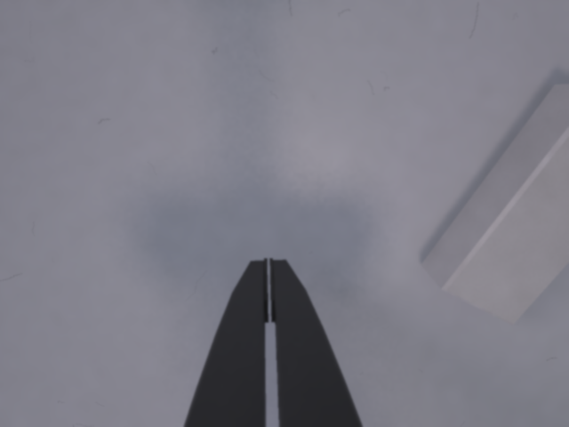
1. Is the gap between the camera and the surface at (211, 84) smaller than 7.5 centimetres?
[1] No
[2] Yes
1
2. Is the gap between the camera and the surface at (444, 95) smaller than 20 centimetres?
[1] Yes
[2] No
1
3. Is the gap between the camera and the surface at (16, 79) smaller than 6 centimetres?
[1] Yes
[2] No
2
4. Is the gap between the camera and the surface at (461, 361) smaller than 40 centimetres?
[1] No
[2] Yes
2
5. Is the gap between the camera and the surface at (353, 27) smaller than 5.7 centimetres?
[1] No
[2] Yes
1
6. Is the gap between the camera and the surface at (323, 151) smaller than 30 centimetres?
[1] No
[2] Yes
2
